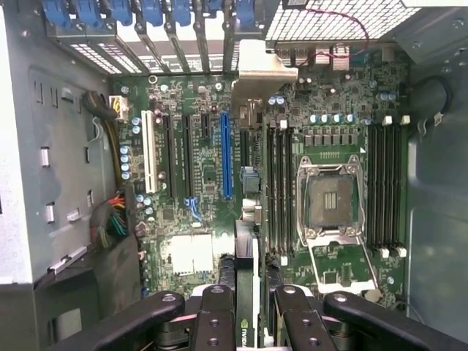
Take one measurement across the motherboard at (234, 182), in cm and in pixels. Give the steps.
Real size: about 30.5 cm
Endpoints: (133, 185), (405, 178)
Size in the image = sqrt((405 - 133)^2 + (185 - 178)^2) = 272 px
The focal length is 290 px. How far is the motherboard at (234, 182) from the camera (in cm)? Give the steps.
Depth = focal length * real size / size in the image = 290 * 30.5 / 272 = 32.5 cm
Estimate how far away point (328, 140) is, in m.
0.315
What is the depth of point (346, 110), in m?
0.318
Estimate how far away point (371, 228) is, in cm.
33.0
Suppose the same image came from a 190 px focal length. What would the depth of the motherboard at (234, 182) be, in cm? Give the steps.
Depth = focal length * real size / size in the image = 190 * 30.5 / 272 = 21.3 cm
